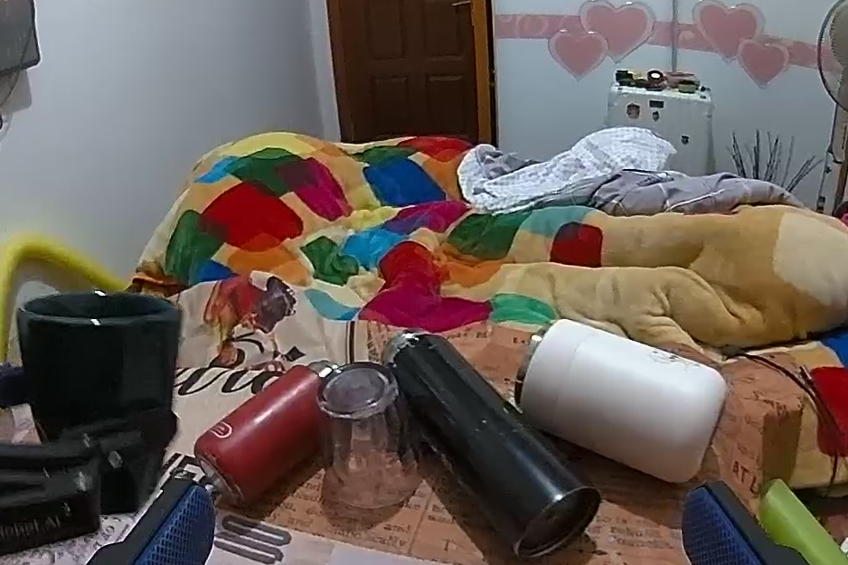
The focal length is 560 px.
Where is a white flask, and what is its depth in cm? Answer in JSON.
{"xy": [618, 398], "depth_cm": 33.9}
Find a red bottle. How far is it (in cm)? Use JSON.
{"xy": [257, 425], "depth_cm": 36.4}
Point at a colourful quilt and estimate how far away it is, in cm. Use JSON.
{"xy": [460, 258], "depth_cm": 85.3}
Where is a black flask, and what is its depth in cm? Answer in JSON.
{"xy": [486, 447], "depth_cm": 33.0}
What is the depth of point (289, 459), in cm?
37.4
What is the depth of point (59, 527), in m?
0.121
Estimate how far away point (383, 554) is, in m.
0.335
